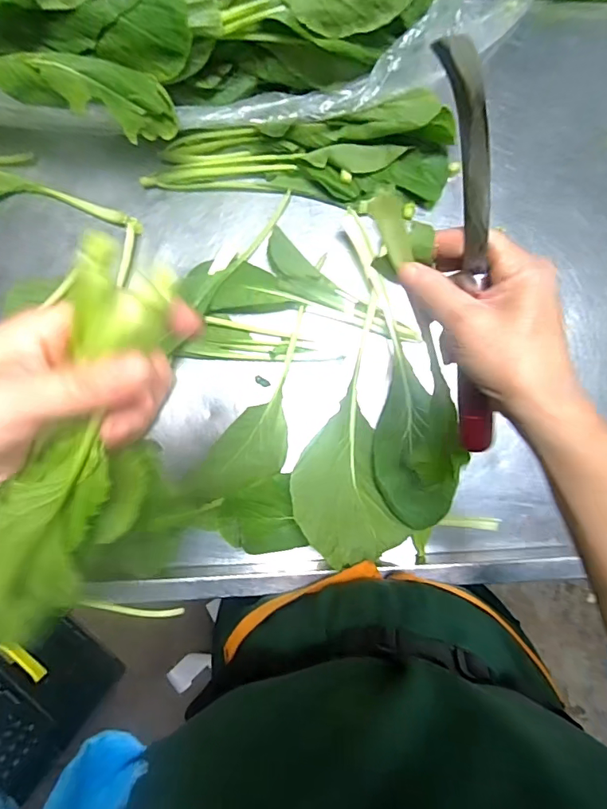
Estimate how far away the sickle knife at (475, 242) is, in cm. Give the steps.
Edges: (457, 34), (486, 451)
Real size parallel to the image plane ≈ 24.5 cm
Size in pixels = √((486 - 457)² + (451 - 34)²) = 418 px
Focal length ≈ 460 px
Depth = focal length × real size / size in pixels = 460 × 24.5 / 418 = 27.0 cm
